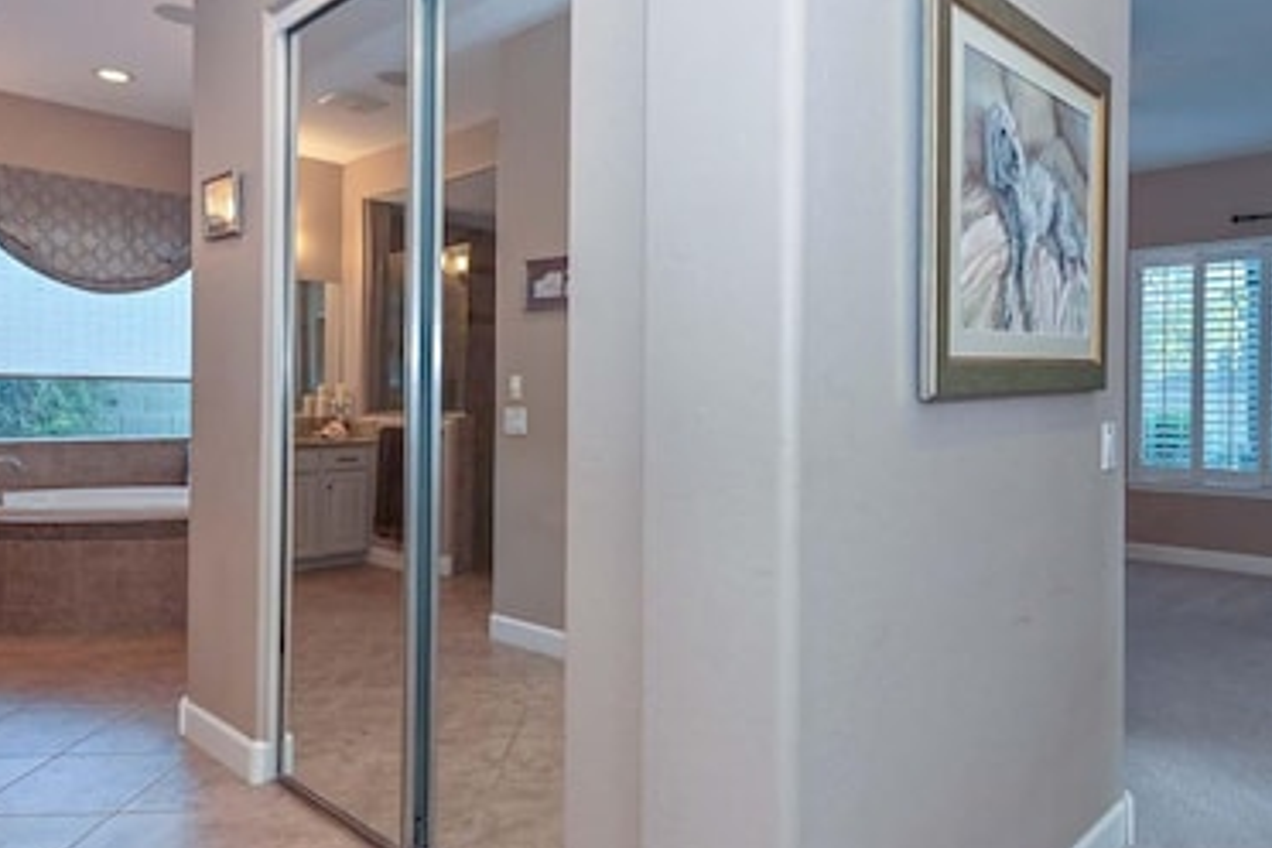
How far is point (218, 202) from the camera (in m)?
3.12
